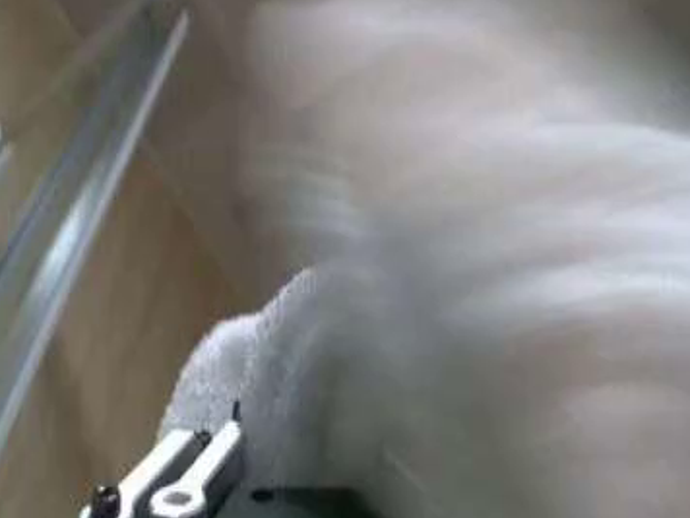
Prompt: Less than 0.9 m between the lens and the spot at [646, 14]?
Response: No.

Prompt: Work out whether the spot at [101, 127] or the spot at [173, 99] is the more distant one.
Response: The spot at [173, 99].

Prompt: What depth would a depth sensor at the camera report for the spot at [229, 111]?
Response: ~1.37 m.

Prompt: What's the z-distance of the spot at [237, 28] from the camera?
Response: ~1.28 m.

Prompt: depth from camera for the spot at [177, 171]
Response: ~1.45 m.

Prompt: Where along the depth axis is the spot at [165, 305], counting from the camera?
Response: ~1.37 m.

